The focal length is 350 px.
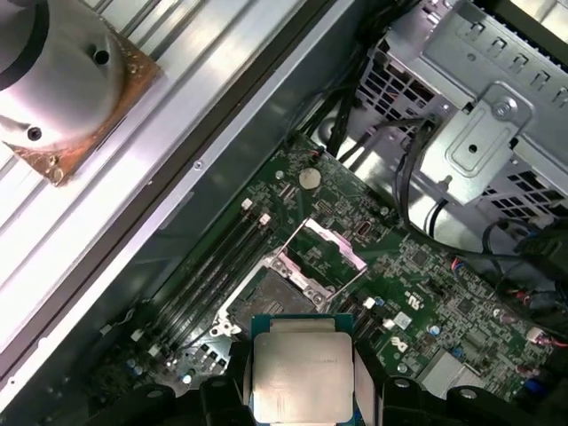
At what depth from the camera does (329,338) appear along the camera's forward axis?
5.91 inches

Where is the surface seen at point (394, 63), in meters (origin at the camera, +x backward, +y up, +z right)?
(-0.254, 0.111, 0.082)

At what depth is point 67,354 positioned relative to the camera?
23.5 cm

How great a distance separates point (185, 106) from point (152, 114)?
35mm

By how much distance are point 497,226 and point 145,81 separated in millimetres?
368

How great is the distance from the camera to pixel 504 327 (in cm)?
31.2

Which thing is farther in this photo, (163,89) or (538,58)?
(163,89)

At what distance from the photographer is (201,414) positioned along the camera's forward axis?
0.098m

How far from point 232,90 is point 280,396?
0.472 ft

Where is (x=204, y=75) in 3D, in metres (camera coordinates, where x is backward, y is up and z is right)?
(-0.350, 0.141, -0.077)

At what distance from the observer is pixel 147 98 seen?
35.1 cm

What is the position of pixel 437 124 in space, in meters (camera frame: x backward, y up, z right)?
(-0.263, 0.069, 0.117)

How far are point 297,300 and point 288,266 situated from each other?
0.031m

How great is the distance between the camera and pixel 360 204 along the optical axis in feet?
1.055

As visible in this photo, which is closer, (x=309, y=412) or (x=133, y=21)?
(x=309, y=412)

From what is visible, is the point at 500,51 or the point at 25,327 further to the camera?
the point at 500,51

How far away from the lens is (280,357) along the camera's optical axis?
149 mm

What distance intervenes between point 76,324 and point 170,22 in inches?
12.25

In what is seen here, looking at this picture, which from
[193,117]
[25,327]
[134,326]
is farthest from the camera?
[193,117]

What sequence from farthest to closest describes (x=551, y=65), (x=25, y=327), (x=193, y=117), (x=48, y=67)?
(x=193, y=117) > (x=48, y=67) > (x=551, y=65) > (x=25, y=327)

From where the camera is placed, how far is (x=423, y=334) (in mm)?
312

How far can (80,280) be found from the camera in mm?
169

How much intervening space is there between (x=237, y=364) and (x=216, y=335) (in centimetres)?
19.5
